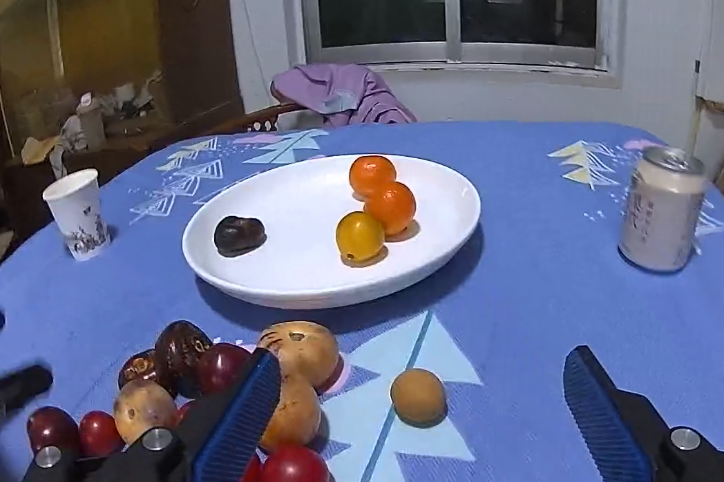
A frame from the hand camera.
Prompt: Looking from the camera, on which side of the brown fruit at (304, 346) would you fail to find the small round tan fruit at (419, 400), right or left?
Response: left

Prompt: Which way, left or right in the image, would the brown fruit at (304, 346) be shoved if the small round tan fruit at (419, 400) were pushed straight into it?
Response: left

